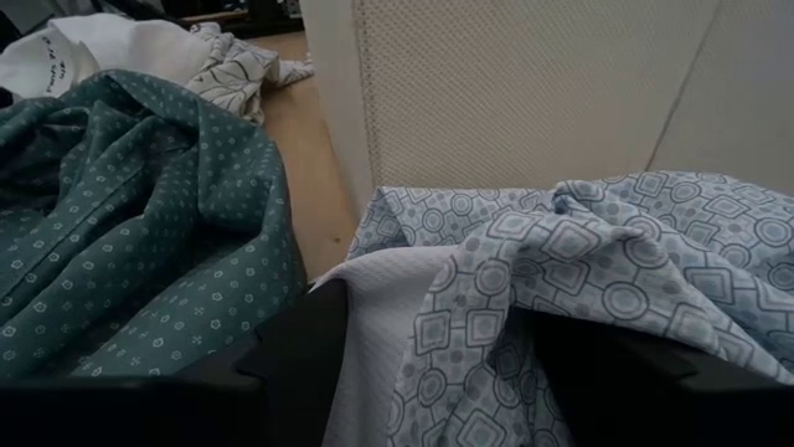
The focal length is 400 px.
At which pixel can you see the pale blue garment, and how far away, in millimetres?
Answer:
(465, 335), 74 millimeters
